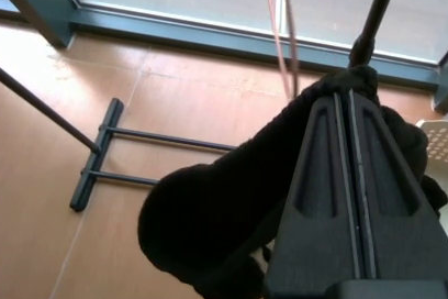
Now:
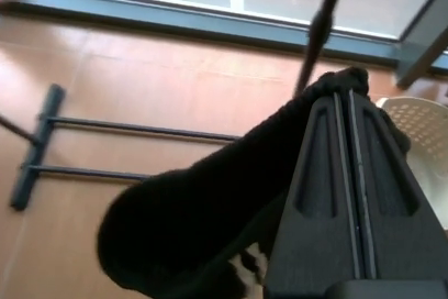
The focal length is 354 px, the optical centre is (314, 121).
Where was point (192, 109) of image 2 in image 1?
[236, 125]
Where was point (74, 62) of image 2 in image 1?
[133, 78]
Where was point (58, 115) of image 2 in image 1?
[116, 127]
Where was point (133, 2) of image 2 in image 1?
[188, 26]
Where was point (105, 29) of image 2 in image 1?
[162, 49]
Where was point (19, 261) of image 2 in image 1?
[74, 258]
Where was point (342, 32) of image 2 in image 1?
[382, 56]
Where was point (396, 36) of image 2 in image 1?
[436, 61]
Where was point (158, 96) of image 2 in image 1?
[205, 112]
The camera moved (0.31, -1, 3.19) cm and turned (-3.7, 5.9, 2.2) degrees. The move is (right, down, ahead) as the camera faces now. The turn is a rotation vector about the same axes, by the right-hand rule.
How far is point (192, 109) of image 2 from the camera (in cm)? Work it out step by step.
In image 1: (236, 125)
Lens distortion: small
Without the rotation = (236, 125) rotated by (3.7, -5.9, -2.2) degrees = (196, 106)
Parallax in x = 196 - 192 = 4 px, too small to triangulate
Estimated depth ≈ 122.9 cm
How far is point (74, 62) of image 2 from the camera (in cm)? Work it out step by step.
In image 1: (133, 78)
Lens distortion: small
Without the rotation = (133, 78) rotated by (3.7, -5.9, -2.2) degrees = (80, 59)
Parallax in x = 80 - 74 = 6 px, too small to triangulate
Estimated depth ≈ 120.8 cm
